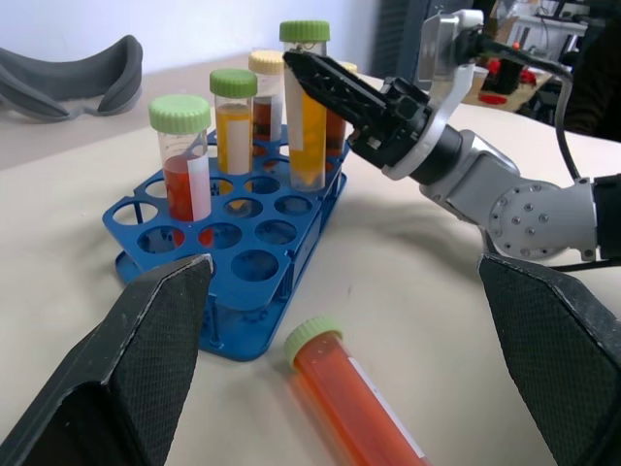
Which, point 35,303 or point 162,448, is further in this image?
point 35,303

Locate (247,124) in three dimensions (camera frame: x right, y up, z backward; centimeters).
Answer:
(-4.8, 8.2, -28.9)

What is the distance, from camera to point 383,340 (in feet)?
0.769

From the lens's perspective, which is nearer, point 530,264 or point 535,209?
point 530,264

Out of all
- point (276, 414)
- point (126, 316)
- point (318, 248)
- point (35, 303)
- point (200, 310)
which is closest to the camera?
point (126, 316)

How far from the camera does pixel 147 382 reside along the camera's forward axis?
6.6 centimetres

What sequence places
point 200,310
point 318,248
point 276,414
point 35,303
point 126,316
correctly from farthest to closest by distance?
1. point 318,248
2. point 35,303
3. point 276,414
4. point 200,310
5. point 126,316

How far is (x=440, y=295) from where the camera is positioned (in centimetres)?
26.8

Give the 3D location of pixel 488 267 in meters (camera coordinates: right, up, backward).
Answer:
(0.044, -0.009, -0.093)

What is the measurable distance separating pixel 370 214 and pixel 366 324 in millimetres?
130

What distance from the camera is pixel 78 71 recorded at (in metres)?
0.513

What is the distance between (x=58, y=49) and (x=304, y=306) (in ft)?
1.757

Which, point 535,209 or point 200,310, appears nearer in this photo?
point 200,310

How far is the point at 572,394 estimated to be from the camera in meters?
0.066

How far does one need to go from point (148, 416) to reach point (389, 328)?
0.196m

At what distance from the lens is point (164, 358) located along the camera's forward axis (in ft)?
0.236

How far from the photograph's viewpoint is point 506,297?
0.283ft

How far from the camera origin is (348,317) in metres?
0.247

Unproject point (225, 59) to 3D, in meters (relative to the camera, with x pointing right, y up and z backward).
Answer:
(-0.171, 0.348, -0.761)

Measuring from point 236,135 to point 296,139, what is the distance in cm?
4.6

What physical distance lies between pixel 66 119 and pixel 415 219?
17.31 inches

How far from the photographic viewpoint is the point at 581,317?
0.214 ft

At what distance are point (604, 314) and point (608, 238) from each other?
221 mm
